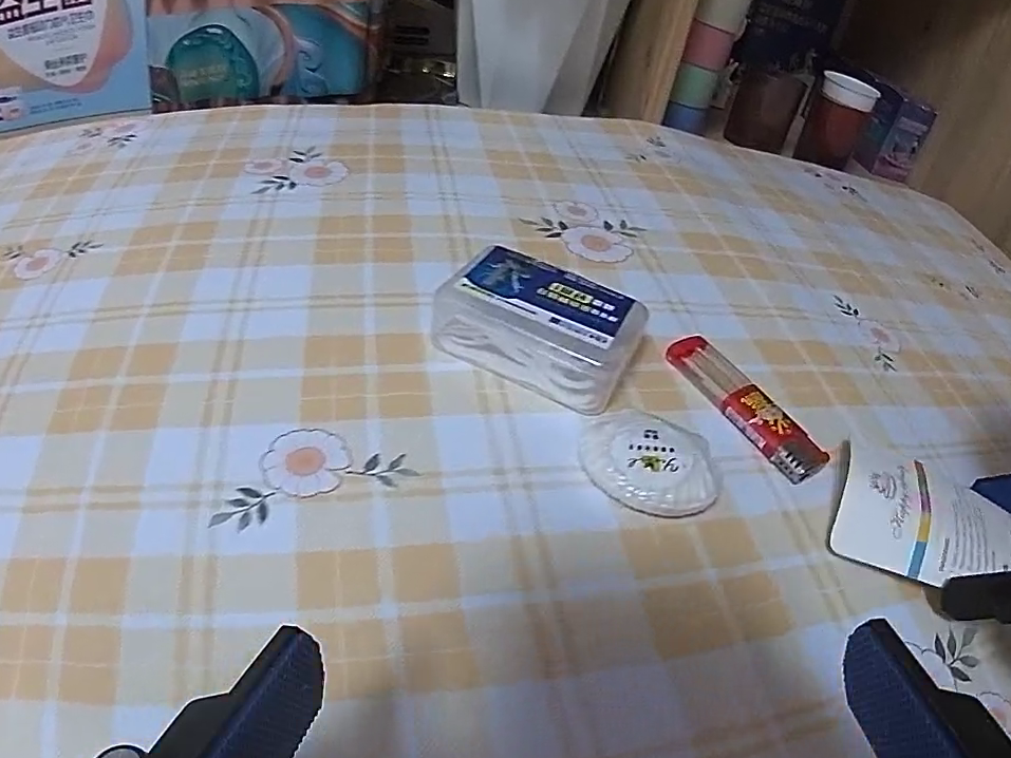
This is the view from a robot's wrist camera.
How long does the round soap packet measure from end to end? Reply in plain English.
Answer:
Tip to tip, the round soap packet measures about 0.053 m.
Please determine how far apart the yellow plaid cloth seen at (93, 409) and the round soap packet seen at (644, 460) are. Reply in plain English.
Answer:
A straight line from the yellow plaid cloth seen at (93, 409) to the round soap packet seen at (644, 460) would be 0.209 m long.
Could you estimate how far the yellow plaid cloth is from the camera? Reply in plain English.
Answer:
The distance from the camera to the yellow plaid cloth comes out to 0.196 m.
